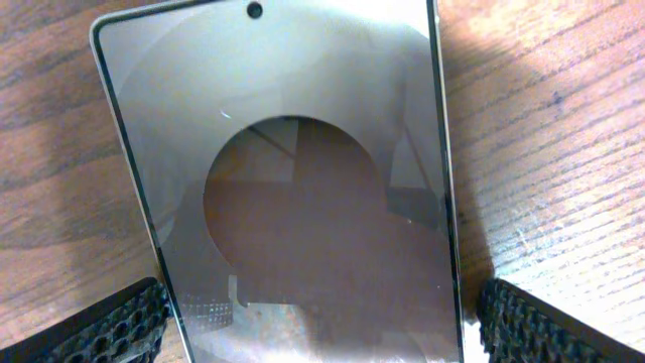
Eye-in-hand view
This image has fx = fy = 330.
Aiming the tool tip at the phone at pixel [292, 172] without moving forward requires eight millimetres left and thirty-six millimetres up.
